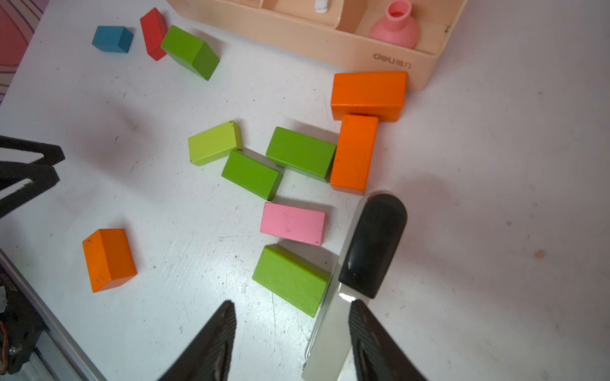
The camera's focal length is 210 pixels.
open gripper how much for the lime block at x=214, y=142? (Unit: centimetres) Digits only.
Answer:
3.3
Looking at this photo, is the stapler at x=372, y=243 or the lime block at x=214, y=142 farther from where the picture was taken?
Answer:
lime block
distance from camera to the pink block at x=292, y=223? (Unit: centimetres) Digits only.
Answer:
20.0
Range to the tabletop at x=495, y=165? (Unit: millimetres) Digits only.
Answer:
176
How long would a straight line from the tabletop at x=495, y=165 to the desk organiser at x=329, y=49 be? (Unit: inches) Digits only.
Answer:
6.7
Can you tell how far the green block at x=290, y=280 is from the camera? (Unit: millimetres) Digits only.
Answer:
181
